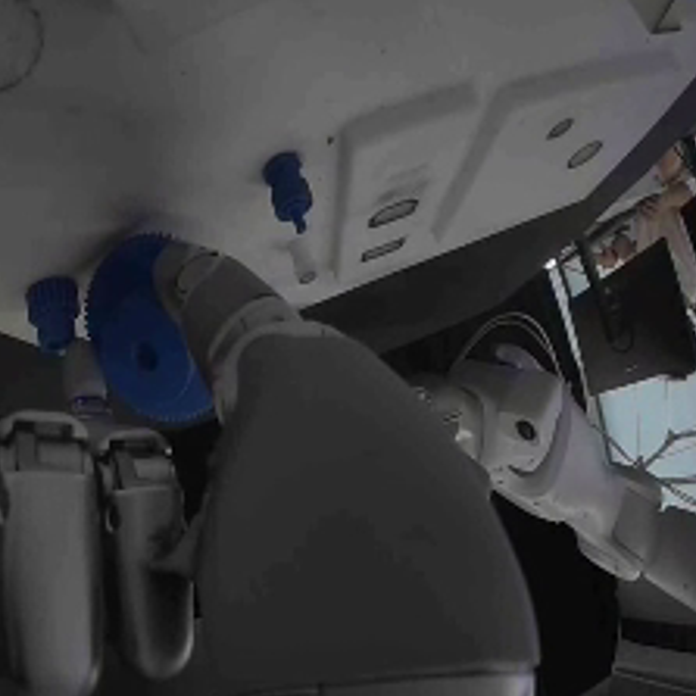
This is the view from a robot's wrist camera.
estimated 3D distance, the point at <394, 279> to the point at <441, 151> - 17.1 centimetres.
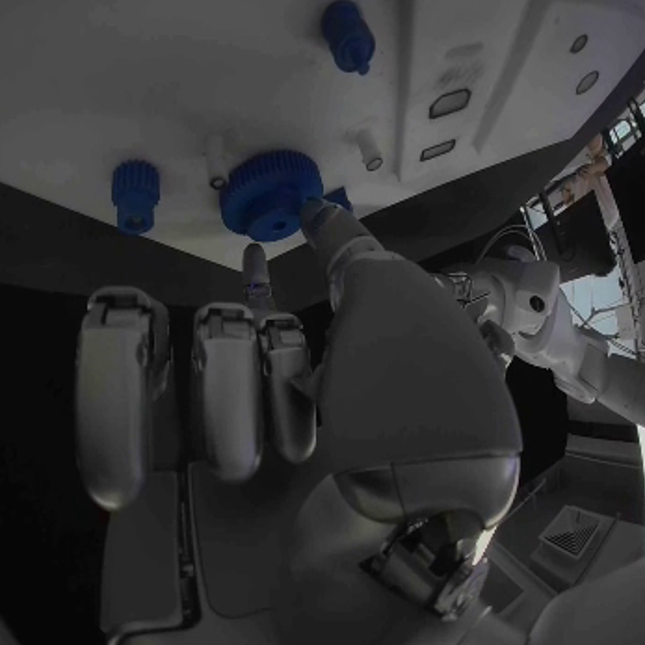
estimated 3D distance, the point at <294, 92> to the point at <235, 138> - 3.1 centimetres.
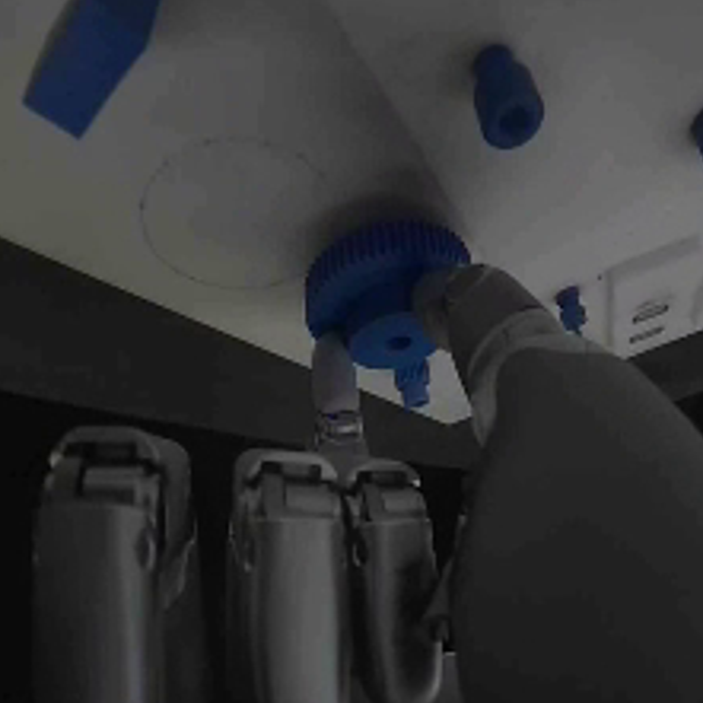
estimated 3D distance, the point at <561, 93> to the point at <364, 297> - 7.8 centimetres.
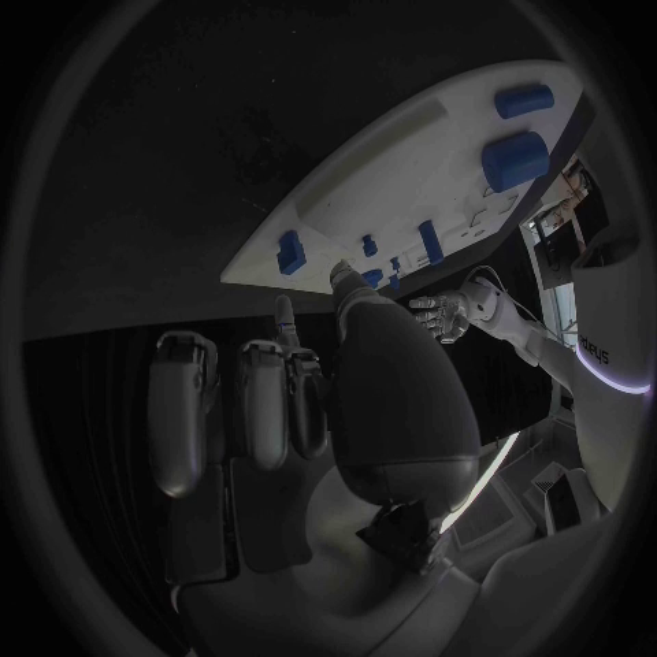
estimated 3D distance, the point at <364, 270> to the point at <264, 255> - 18.4 centimetres.
